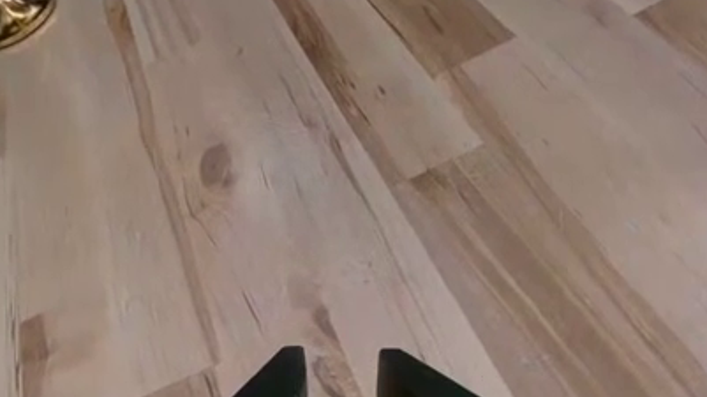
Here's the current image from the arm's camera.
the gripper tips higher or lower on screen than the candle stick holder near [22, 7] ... lower
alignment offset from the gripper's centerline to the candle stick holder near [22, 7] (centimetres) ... left by 21.6, up by 9.4
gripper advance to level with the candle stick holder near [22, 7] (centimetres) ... 36.8
